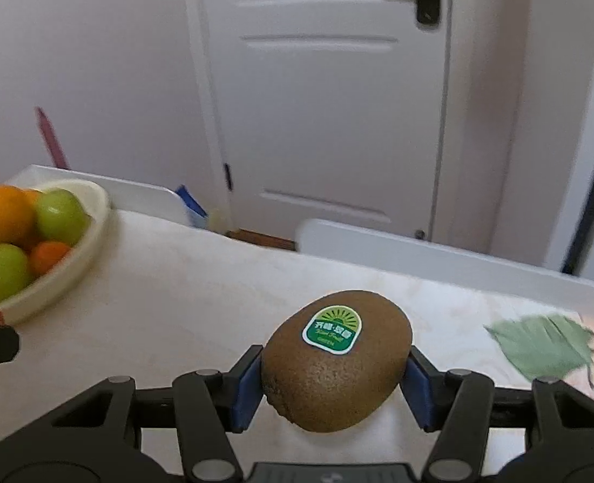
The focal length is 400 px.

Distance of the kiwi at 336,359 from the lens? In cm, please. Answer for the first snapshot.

Along the camera's viewing axis, the kiwi at 336,359 is 11.4 centimetres out.

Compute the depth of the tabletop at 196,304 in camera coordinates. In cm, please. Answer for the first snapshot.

The distance from the camera to the tabletop at 196,304 is 26.5 centimetres.

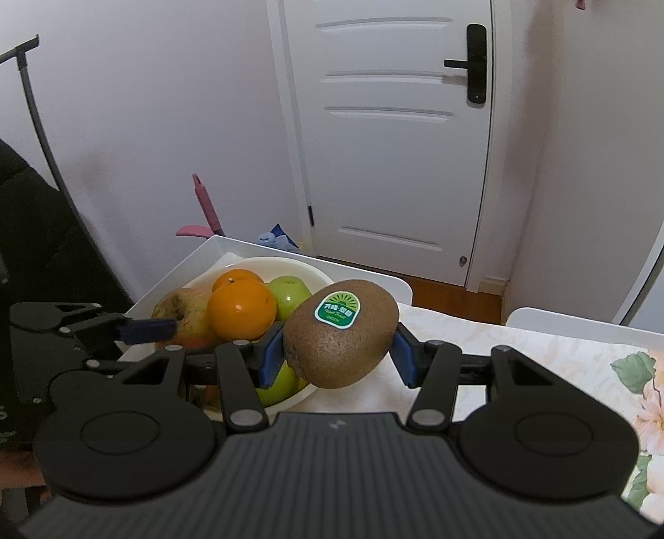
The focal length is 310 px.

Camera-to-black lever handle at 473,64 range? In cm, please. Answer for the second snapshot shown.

Seen from the camera, the black lever handle at 473,64 lies at a depth of 78.2 centimetres.

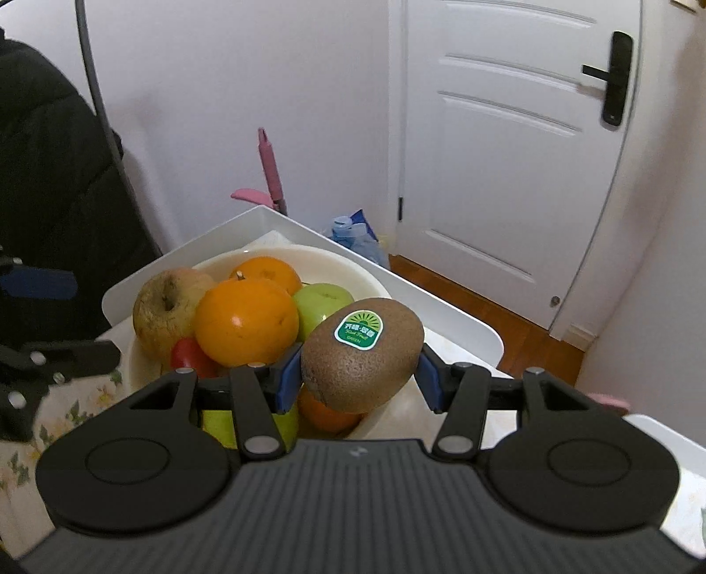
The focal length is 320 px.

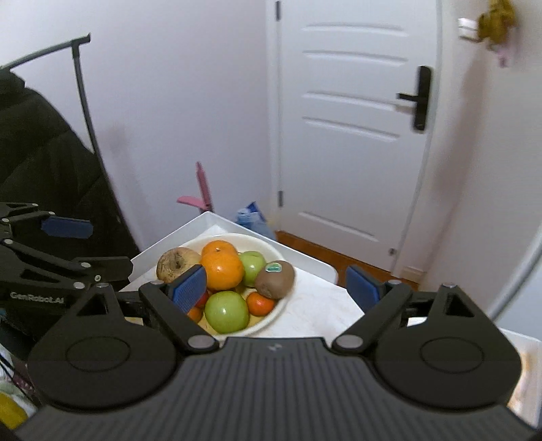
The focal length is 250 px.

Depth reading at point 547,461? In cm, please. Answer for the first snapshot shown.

Point 547,461 lies at roughly 4.9 centimetres from the camera.

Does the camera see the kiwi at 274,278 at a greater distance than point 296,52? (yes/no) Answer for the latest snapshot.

No.

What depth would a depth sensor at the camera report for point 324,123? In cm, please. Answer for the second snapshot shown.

Point 324,123 lies at roughly 116.9 centimetres from the camera.

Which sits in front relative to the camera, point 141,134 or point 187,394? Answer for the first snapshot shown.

Of point 187,394 and point 141,134, the one nearer the lens is point 187,394.

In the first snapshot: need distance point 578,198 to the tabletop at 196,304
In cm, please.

A straight line from point 578,198 to the tabletop at 196,304 would be 28.3 centimetres long.

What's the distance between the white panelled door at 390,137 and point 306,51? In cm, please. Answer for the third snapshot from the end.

Between the white panelled door at 390,137 and point 306,51, the distance is 47.6 centimetres.

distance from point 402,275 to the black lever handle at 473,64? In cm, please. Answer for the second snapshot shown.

The segment joining point 402,275 and the black lever handle at 473,64 has a length of 99.2 centimetres.

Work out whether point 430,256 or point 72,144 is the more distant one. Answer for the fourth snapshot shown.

In terms of distance to the camera, between point 430,256 and point 72,144 the larger belongs to point 430,256.

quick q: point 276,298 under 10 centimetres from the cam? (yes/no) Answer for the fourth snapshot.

No.

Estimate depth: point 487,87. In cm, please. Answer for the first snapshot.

Point 487,87 sits 90.4 centimetres from the camera.

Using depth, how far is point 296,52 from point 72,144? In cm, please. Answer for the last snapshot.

The actual distance between point 296,52 and point 72,144 is close to 104.3 centimetres.

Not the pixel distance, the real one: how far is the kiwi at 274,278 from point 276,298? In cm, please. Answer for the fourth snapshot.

Measured in 3D, the distance from the kiwi at 274,278 to point 276,298 is 2.8 centimetres.

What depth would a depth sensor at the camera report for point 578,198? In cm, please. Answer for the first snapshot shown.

From where the picture was taken, point 578,198 is about 24.0 centimetres away.

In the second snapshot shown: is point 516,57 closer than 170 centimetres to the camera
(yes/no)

Yes.

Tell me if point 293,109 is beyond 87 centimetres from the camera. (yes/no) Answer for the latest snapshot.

Yes.

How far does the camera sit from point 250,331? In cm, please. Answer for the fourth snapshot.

The depth of point 250,331 is 27.1 centimetres.

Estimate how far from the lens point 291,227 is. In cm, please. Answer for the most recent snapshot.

In camera coordinates, point 291,227 has a depth of 162.7 centimetres.

